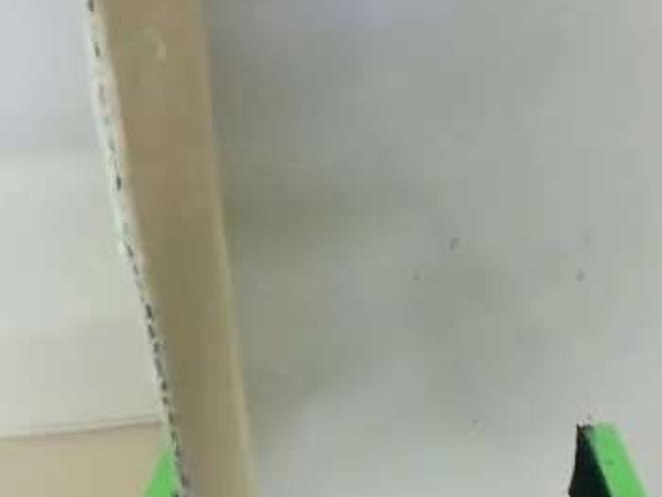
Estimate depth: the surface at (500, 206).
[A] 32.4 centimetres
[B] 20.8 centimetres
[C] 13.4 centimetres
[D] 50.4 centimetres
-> [A] 32.4 centimetres
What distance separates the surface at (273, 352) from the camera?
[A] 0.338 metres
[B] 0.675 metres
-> [A] 0.338 metres
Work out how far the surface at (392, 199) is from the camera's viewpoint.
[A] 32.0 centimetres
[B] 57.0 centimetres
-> [A] 32.0 centimetres
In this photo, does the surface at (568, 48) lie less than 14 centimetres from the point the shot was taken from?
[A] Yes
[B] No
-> [B] No
